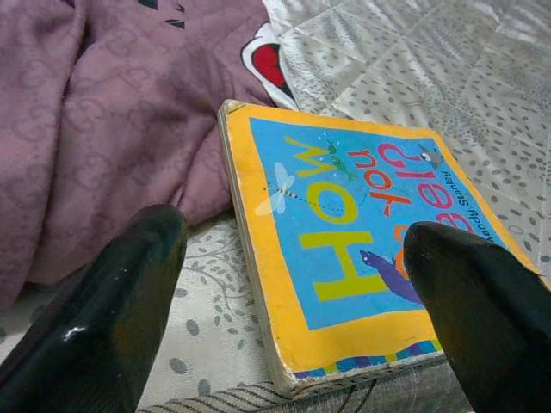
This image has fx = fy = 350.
<question>Compute the norm of the vector from the surface at (195,370) to the surface at (207,170).
1. 382 millimeters 2. 100 millimeters 3. 195 millimeters 4. 51 millimeters</question>
<answer>2.</answer>
<question>Could you estimate how far the surface at (263,77) is from the camera?
1. 162 millimeters 2. 265 millimeters</question>
<answer>2.</answer>
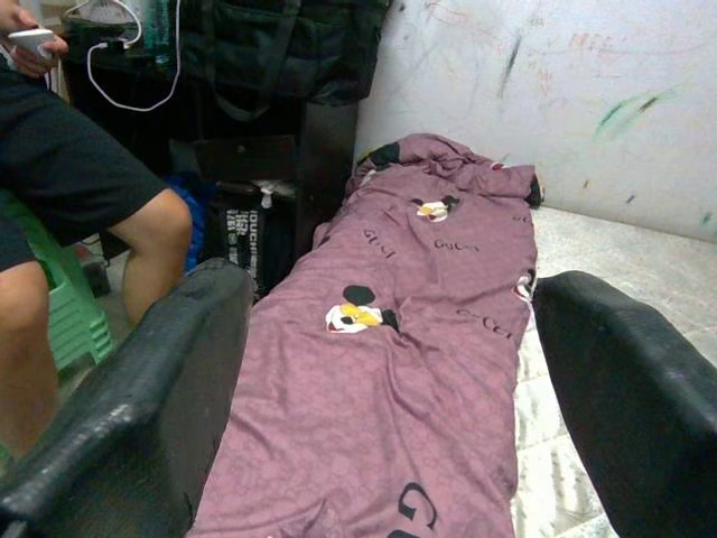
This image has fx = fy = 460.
<question>Compute the norm of the vector from the surface at (82,319) to the surface at (226,497).
1. 3577 millimeters 2. 354 millimeters 3. 766 millimeters 4. 1655 millimeters</question>
<answer>3.</answer>
<question>Could you estimate how far the surface at (374,395) is from the camera?
1. 1236 millimeters 2. 589 millimeters</question>
<answer>2.</answer>
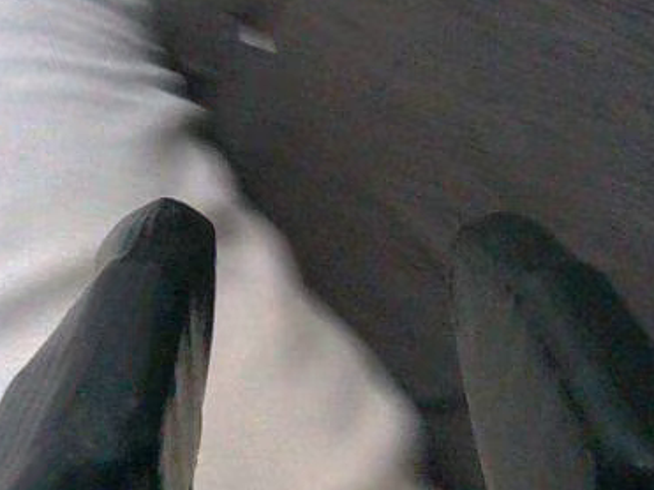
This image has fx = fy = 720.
<question>Compute the norm of the vector from the surface at (462,27) to the surface at (244,311).
1. 309 millimeters 2. 80 millimeters 3. 197 millimeters 4. 125 millimeters</question>
<answer>4.</answer>
<question>Could you estimate how far the surface at (268,360) is from the camera?
1. 59 millimeters 2. 111 millimeters 3. 210 millimeters 4. 31 millimeters</question>
<answer>3.</answer>
